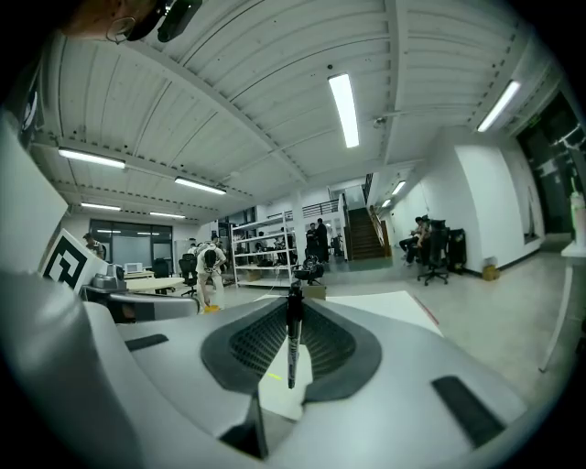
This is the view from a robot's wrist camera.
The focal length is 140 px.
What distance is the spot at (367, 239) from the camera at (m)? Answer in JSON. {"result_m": 4.04}
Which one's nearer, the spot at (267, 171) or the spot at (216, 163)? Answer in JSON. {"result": "spot at (216, 163)"}
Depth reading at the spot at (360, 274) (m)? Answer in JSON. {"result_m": 3.02}
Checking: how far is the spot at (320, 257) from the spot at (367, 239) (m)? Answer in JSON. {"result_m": 2.07}
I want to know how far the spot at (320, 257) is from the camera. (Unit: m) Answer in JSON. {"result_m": 2.99}
